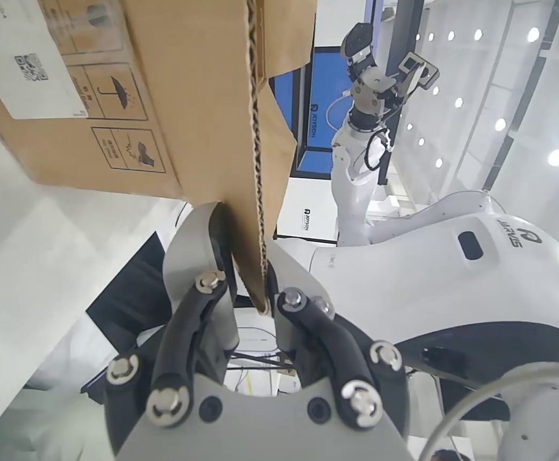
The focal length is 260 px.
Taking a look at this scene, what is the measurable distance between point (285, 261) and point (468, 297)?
1.195 ft

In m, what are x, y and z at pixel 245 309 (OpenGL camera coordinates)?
(-0.069, -0.161, -0.519)

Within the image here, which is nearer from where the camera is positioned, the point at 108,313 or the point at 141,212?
the point at 141,212

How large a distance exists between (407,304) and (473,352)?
0.10m

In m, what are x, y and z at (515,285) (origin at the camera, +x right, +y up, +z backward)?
(0.310, -0.072, -0.329)

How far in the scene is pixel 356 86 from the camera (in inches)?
17.30

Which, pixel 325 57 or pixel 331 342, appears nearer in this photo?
pixel 331 342

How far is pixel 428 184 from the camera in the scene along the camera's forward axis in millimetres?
5258

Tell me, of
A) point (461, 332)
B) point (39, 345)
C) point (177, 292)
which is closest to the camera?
point (177, 292)

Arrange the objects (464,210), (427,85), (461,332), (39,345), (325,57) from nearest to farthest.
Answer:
(39,345), (461,332), (427,85), (464,210), (325,57)

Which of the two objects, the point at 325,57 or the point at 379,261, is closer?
the point at 379,261

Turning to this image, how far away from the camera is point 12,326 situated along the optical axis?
0.688ft

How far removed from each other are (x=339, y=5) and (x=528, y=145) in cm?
345.9

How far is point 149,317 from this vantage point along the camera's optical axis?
0.77m

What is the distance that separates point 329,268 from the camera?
49.4 centimetres

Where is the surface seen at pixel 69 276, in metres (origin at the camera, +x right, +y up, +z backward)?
(-0.236, -0.052, -0.268)

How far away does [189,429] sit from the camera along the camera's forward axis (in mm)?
52

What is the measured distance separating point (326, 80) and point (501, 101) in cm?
313.8

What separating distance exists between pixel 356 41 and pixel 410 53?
120mm

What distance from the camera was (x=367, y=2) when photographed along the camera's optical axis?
234.7 centimetres

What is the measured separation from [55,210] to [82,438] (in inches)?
18.92

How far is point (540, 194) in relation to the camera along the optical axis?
351.0 cm

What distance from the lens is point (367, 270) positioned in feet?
1.55
